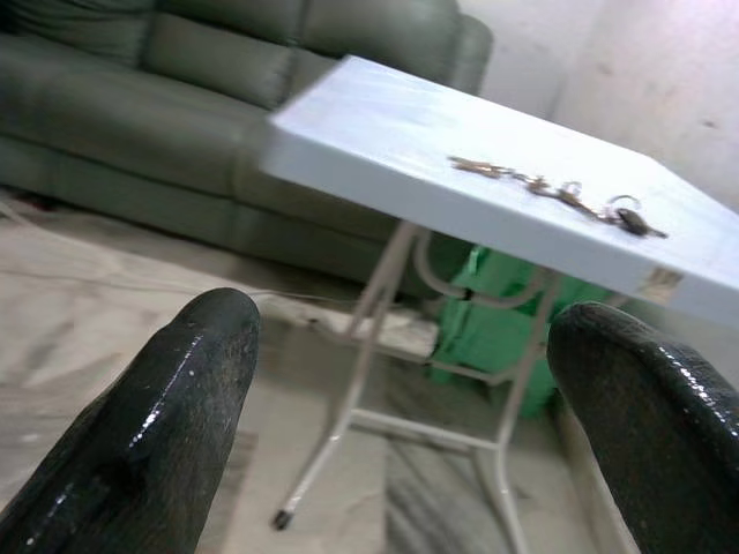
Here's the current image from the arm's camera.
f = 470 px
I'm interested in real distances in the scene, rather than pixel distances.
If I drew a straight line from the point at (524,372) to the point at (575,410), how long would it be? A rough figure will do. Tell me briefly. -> Somewhere around 0.92 m.
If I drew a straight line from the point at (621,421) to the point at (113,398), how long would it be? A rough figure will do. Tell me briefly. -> Somewhere around 0.08 m.
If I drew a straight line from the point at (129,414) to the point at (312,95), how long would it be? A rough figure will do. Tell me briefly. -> Somewhere around 0.55 m.
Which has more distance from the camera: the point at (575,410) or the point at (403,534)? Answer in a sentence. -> The point at (403,534) is deeper.
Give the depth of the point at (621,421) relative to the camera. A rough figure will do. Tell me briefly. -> Depth: 0.08 m.
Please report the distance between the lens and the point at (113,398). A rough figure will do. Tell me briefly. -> 0.06 m from the camera.
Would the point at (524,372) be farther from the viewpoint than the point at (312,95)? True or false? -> True
